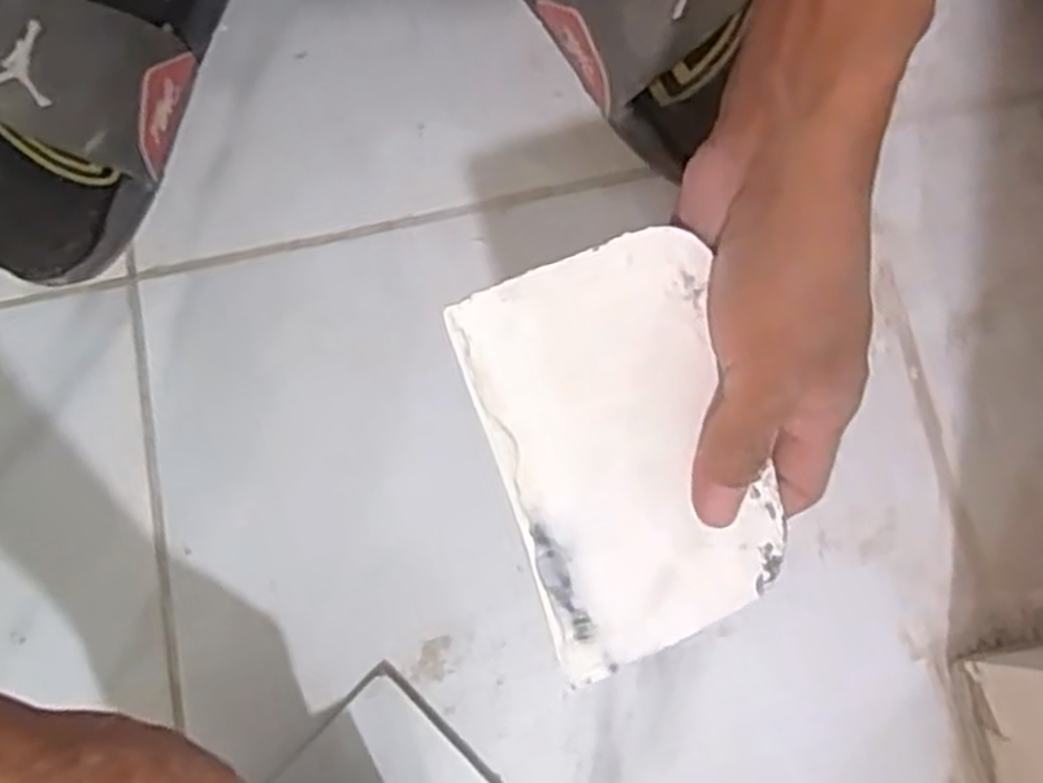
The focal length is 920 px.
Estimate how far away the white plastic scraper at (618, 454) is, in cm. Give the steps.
Opposite edges: (568, 258), (694, 635)
True size: about 13.2 cm
Size in pixels = sqrt((694 - 568)^2 + (635 - 258)^2) = 397 px
Distance from the camera = focal length * true size / size in pixels = 920 * 13.2 / 397 = 30.6 cm
